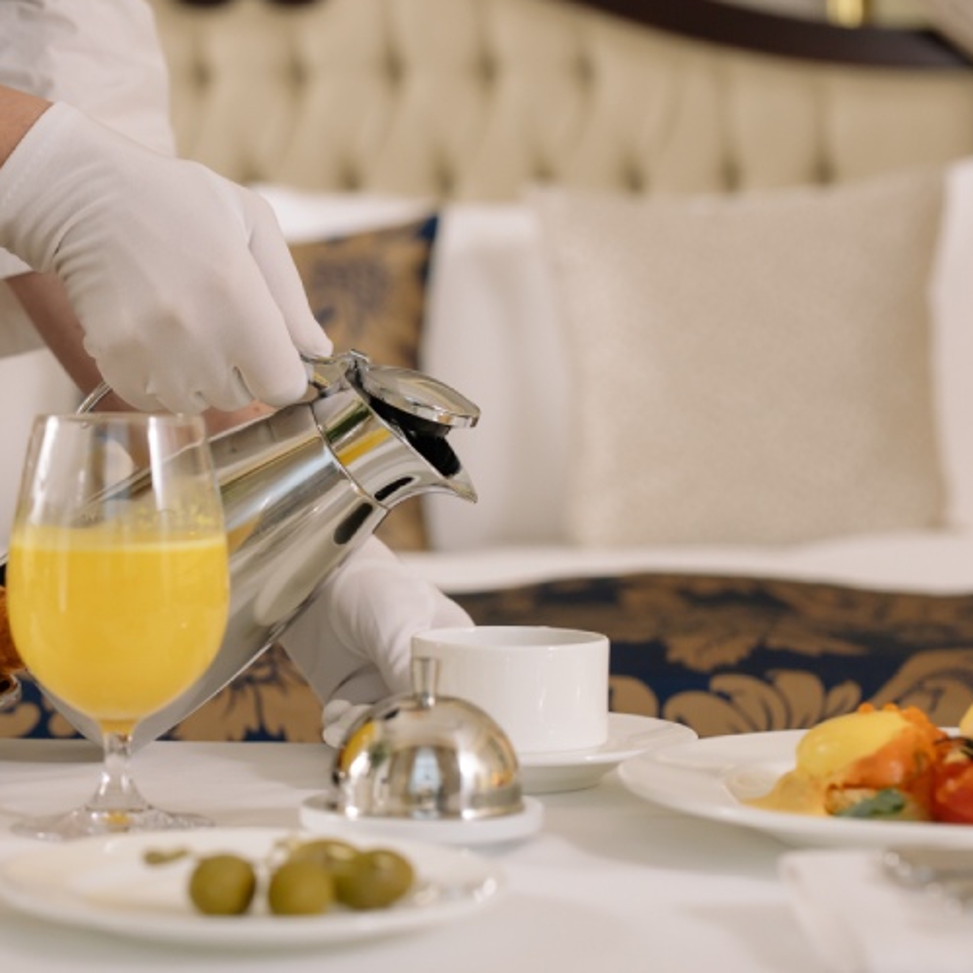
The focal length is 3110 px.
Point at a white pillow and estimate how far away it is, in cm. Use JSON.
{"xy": [533, 371], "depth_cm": 368.9}
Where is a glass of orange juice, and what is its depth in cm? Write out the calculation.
Position in the image: (117, 585)
Endpoints: (110, 831), (121, 414)
Span in the image = √((121 − 110)² + (831 − 414)²) = 417 px
Physical span ≈ 18.2 cm
Distance from the camera = focal length × physical span ÷ span in the image = 3110 × 18.2 ÷ 417 = 135.7 cm
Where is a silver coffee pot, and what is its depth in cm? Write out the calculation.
Position in the image: (314, 500)
Endpoints: (100, 738), (416, 375)
Span in the image = √((416 − 100)² + (738 − 375)²) = 481 px
Physical span ≈ 23.3 cm
Distance from the camera = focal length × physical span ÷ span in the image = 3110 × 23.3 ÷ 481 = 150.7 cm
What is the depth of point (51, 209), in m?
1.688
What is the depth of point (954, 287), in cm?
383.2
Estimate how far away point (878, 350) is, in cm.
359.0
